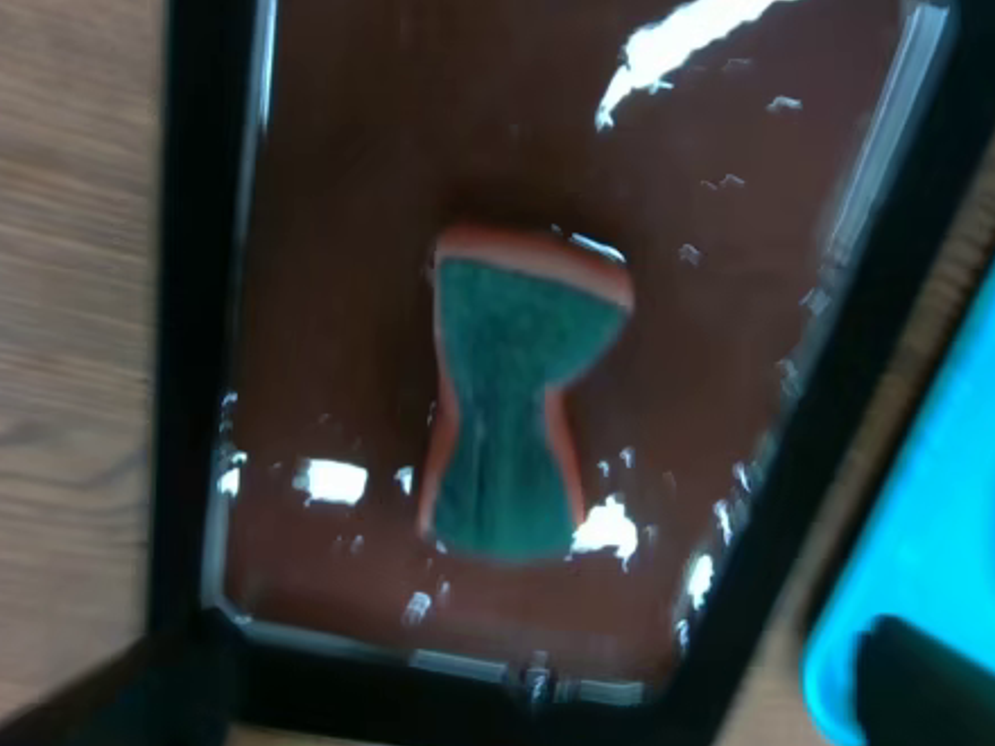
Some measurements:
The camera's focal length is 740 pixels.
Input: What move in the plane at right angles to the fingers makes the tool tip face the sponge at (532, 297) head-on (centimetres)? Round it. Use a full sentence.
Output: The horizontal and vertical correction to target the sponge is 0 cm left and 1 cm up.
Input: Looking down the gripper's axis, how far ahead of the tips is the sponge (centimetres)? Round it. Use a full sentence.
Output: Along the tool axis, the sponge sits beyond the tool tip by 11 cm.
